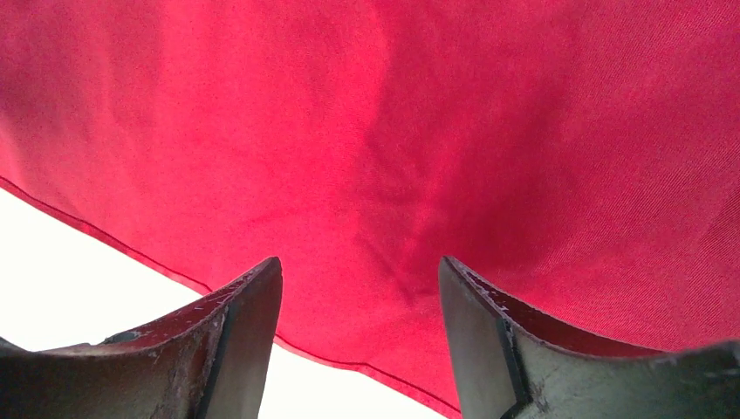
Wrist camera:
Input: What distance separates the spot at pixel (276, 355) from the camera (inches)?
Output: 8.9 in
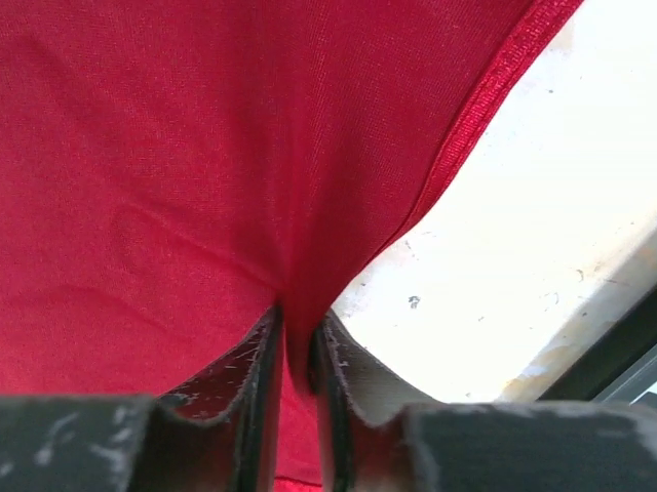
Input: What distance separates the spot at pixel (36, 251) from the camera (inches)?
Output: 5.1 in
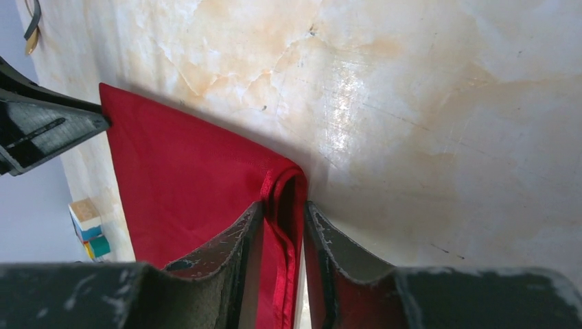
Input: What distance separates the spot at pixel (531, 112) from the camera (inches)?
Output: 3.2 in
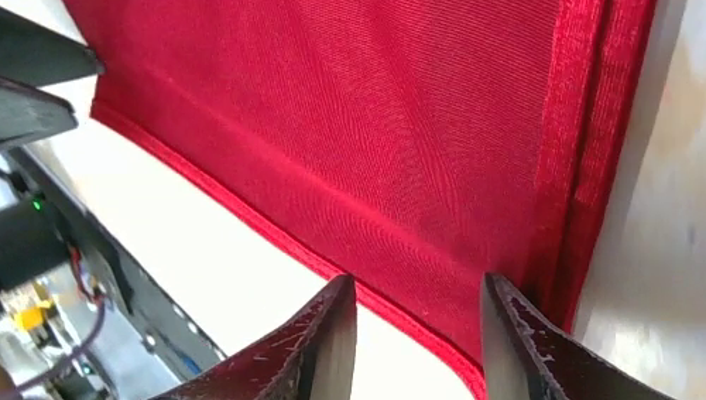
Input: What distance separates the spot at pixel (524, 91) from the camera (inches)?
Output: 4.4 in
